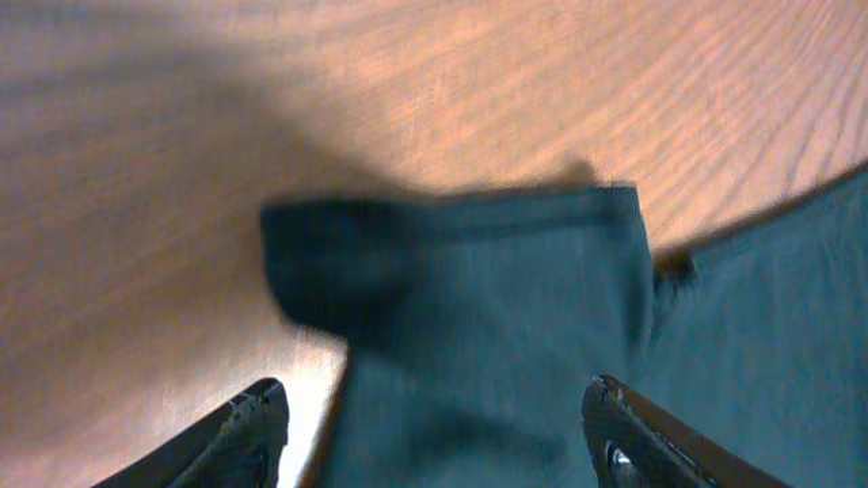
What is the forward (approach-axis) distance from the jaw tips to the fabric at [495, 298], in cm? Answer in JSON. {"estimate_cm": 7.0}
Tell me whether the fabric at [495, 298] sits left of the fingers. Answer in JSON. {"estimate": false}
